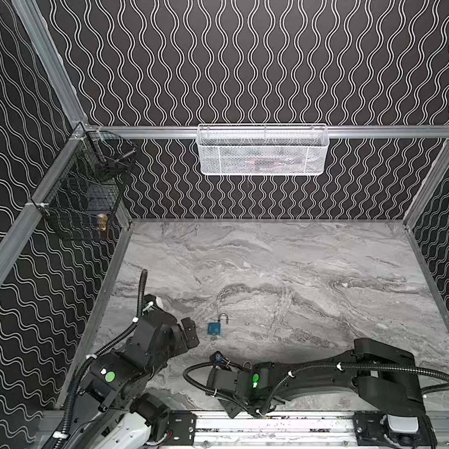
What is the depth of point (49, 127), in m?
0.803
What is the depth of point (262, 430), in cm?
76.9
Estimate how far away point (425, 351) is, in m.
0.890
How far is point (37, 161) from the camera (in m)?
0.759
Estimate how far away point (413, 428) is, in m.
0.615
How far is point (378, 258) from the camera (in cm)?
110.7
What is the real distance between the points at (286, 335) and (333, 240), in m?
0.441
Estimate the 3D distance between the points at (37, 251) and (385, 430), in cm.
98.3
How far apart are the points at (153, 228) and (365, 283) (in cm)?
83.6
